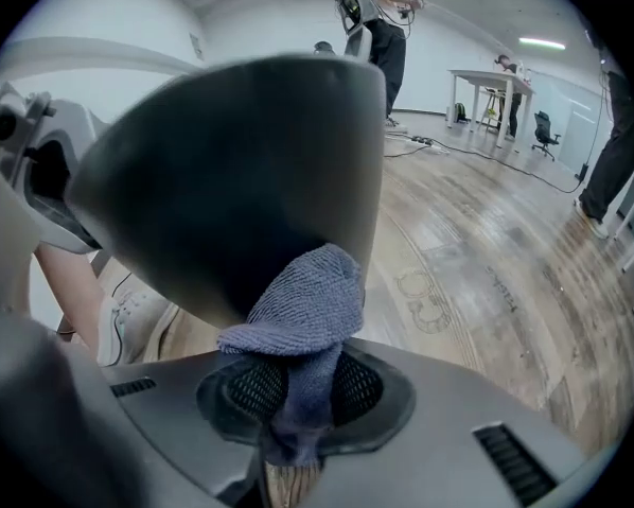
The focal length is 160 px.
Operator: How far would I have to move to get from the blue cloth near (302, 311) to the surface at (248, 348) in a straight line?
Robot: roughly 3.5 cm
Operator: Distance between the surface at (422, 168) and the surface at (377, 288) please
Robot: roughly 59.3 cm
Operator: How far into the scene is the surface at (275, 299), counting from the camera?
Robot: roughly 7.8 cm
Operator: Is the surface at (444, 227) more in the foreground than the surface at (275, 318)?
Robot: no
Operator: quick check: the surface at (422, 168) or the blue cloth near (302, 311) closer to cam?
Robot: the blue cloth near (302, 311)
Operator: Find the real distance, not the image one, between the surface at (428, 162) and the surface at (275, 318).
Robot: roughly 83.8 cm
